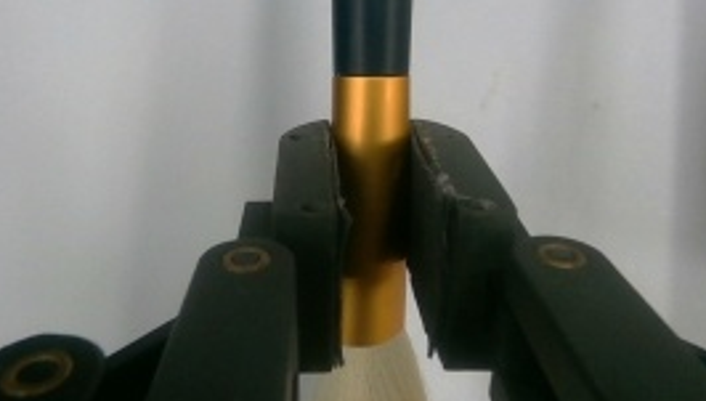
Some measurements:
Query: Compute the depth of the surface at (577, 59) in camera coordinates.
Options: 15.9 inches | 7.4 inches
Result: 7.4 inches
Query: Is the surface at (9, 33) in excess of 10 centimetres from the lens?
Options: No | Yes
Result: Yes
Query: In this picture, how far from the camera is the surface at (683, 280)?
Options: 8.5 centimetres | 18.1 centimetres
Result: 18.1 centimetres
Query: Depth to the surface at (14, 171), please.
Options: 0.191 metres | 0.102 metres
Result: 0.191 metres
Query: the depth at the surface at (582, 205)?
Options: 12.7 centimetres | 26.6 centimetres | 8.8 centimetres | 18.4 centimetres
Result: 18.4 centimetres
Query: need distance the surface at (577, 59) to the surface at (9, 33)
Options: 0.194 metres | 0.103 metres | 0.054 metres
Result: 0.194 metres
